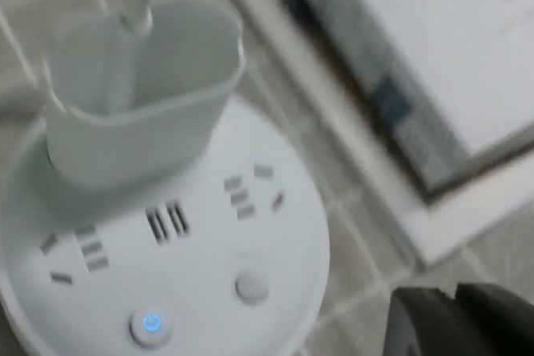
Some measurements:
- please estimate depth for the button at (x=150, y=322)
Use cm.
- 27.6cm
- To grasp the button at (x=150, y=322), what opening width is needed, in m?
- 0.016m
